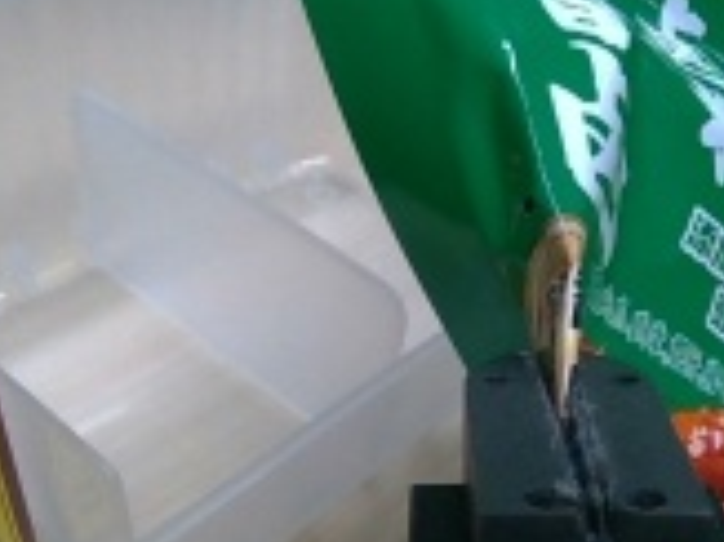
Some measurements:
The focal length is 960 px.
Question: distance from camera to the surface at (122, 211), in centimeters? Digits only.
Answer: 29.9

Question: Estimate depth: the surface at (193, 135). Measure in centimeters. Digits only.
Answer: 34.3

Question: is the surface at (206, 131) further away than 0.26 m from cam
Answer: Yes

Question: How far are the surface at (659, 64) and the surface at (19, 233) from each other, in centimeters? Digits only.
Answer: 22.2

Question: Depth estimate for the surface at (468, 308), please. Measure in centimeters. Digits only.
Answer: 13.8

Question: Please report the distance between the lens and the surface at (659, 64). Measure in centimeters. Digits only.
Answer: 14.0

